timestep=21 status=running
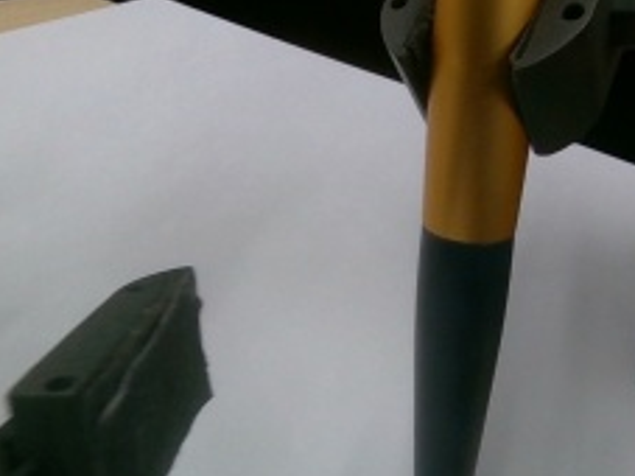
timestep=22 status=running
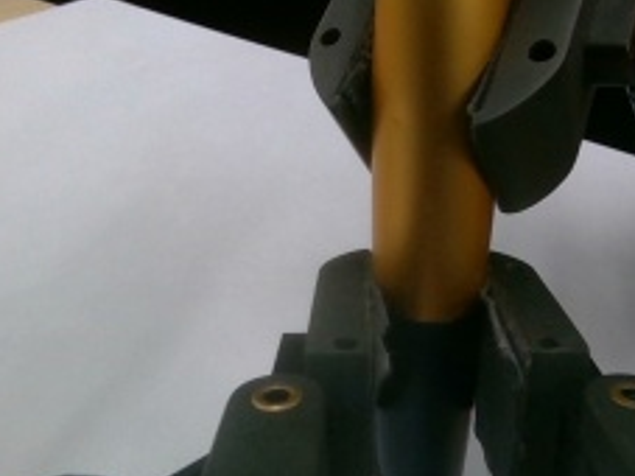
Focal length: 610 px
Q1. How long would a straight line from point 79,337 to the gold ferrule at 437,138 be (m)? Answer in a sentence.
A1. I'd say 0.201 metres.

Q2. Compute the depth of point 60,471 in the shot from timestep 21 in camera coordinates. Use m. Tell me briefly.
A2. Around 0.065 metres.

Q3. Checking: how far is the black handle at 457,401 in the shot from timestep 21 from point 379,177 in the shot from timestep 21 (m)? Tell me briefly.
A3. Around 0.275 metres.

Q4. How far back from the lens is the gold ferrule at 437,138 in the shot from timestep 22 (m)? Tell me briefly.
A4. Roughly 0.072 metres from the viewpoint.

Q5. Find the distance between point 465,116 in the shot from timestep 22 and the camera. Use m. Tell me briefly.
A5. Somewhere near 0.071 metres.

